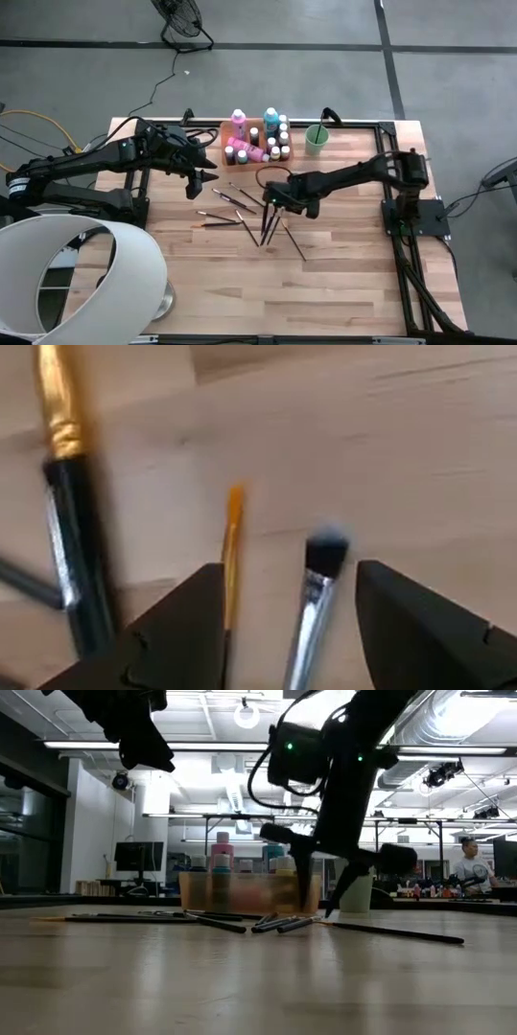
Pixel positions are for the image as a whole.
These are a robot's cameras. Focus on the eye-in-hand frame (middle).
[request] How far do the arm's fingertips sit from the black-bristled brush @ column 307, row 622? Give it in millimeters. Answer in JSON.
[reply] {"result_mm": 18}
